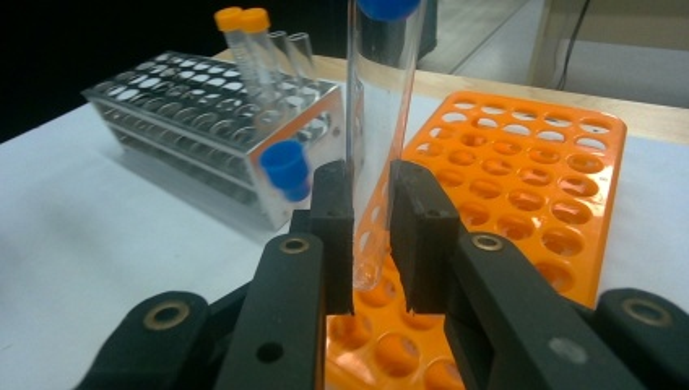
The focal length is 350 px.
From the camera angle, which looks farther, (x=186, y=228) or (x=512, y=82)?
(x=512, y=82)

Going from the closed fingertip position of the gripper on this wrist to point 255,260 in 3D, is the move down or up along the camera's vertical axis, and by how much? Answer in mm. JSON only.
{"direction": "down", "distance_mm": 41}

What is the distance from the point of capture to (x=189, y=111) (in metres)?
0.276

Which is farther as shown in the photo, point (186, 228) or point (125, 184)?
point (125, 184)

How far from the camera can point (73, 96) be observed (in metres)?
0.603

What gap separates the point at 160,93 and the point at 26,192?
185 mm

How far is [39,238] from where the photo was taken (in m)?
0.300

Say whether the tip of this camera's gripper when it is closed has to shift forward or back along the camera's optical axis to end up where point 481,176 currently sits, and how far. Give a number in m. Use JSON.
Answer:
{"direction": "forward", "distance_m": 0.101}

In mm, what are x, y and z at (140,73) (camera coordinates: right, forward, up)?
(-204, 352, 121)

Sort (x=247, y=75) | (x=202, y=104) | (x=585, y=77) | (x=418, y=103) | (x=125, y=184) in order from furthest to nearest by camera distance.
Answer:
1. (x=585, y=77)
2. (x=418, y=103)
3. (x=125, y=184)
4. (x=247, y=75)
5. (x=202, y=104)

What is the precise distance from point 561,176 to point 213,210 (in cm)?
25.6

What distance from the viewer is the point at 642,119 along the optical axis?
34.5 cm

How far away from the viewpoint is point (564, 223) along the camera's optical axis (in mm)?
181

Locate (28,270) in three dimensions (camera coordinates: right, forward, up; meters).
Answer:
(-0.247, 0.275, -0.060)

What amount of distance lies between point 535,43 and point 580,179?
1422 mm

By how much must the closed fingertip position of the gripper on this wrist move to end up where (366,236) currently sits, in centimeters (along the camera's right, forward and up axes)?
(-0.3, -1.7, -0.5)

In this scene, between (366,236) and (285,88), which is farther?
(285,88)

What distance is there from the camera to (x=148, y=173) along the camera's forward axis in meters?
0.352

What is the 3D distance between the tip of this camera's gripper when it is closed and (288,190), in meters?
0.033

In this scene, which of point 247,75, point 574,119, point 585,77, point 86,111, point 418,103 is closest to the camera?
point 574,119

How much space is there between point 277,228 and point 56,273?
0.567 ft

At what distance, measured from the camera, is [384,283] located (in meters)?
0.170

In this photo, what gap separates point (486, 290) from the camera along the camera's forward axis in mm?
61

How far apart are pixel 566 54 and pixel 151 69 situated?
1.443 meters

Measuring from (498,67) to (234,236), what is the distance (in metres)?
2.006

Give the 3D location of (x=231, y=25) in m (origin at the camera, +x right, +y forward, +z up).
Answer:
(-0.086, 0.268, 0.129)

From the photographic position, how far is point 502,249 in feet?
0.239
